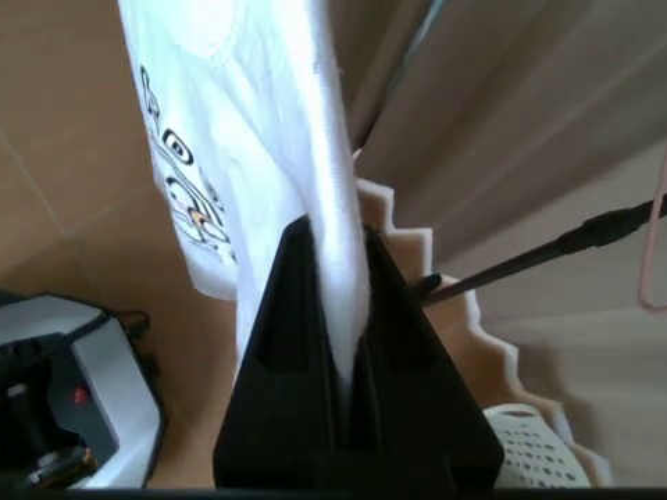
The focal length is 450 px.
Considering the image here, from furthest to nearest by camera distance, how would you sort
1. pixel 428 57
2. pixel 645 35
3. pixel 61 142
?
pixel 61 142, pixel 428 57, pixel 645 35

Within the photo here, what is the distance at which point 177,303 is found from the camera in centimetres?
109.3

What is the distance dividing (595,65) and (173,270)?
3.150 ft

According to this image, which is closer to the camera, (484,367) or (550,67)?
(550,67)

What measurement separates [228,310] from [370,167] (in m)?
0.569

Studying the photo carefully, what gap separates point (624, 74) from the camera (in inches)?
27.46

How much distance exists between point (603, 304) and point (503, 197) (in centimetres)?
29.3

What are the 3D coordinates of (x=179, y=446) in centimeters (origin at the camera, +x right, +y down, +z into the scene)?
(-36.3, 46.3, 101.5)

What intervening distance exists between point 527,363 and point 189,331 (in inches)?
36.33

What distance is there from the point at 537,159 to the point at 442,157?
0.229 m

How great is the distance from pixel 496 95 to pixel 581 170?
20.2 cm

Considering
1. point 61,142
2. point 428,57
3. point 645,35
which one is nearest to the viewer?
point 645,35

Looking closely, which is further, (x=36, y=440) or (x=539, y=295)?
(x=539, y=295)

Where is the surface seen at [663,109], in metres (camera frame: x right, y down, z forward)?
(0.446, -0.192, 0.643)

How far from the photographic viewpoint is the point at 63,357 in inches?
30.41

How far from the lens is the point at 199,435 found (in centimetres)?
102.3

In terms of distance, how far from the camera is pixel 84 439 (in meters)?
0.762

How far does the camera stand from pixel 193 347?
107.5 centimetres

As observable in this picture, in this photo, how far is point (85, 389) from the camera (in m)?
0.766

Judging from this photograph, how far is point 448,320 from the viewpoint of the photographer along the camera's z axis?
4.175 feet

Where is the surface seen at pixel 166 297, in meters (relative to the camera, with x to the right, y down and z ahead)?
(-0.424, 0.121, 1.089)

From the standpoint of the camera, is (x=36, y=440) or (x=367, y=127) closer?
(x=36, y=440)

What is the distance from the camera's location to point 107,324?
80.9 cm
